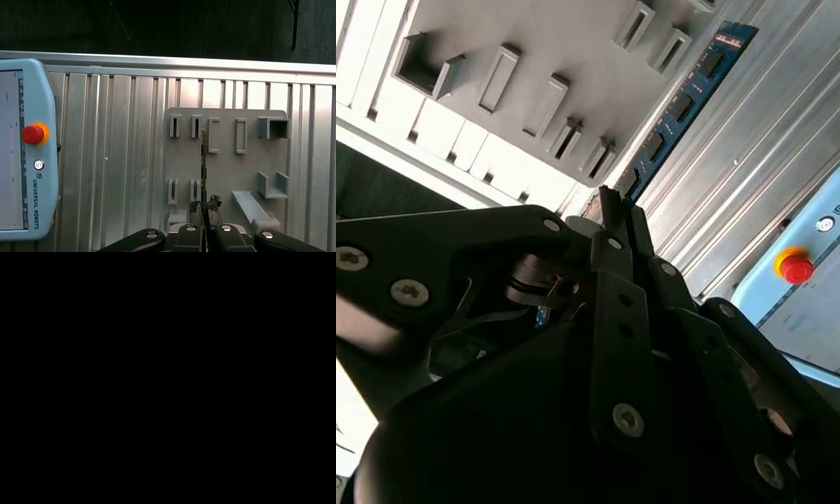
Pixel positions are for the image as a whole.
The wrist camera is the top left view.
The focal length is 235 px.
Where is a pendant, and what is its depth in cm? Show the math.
Position in the image: (18, 145)
Edges: (29, 59), (29, 239)
Apparent span = 239 − 59 = 180 px
Actual span ≈ 28.9 cm
Distance from the camera = focal length × actual span / apparent span = 235 × 28.9 / 180 = 37.7 cm
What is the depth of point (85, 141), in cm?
41.0
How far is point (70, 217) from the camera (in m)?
0.408
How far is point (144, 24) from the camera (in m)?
1.231
